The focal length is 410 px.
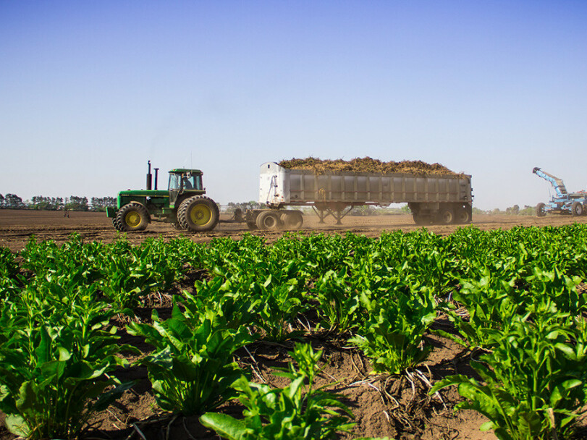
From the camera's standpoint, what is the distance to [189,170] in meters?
16.6

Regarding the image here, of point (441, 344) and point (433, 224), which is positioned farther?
point (433, 224)

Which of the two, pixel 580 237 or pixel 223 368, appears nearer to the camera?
pixel 223 368

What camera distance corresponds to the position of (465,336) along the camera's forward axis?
11.0ft

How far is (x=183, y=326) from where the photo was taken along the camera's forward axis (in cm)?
247

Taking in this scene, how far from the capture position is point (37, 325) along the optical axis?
287 centimetres

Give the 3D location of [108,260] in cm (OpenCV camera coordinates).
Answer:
(-239, 52, 557)

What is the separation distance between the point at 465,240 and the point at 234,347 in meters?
6.29

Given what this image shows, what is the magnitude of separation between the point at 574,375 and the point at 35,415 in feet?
9.15

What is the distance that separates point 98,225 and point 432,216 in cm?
1765

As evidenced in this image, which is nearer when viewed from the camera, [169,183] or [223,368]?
[223,368]

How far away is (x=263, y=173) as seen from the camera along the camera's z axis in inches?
772

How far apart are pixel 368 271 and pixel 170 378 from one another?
7.19 ft

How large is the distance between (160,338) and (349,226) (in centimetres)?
1933

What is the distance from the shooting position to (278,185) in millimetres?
18470

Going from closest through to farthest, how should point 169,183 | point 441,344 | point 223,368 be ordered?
1. point 223,368
2. point 441,344
3. point 169,183

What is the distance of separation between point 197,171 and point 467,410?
15.2 m

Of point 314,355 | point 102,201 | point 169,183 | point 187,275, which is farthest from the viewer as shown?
point 102,201

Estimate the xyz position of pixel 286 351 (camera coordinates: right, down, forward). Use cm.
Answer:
(-6, 115, 361)

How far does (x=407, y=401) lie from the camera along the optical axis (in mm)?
2858

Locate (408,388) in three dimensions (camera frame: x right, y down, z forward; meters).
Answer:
(0.85, 1.25, 3.00)

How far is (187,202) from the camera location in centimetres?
1582

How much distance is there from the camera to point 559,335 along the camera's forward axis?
2.15 meters
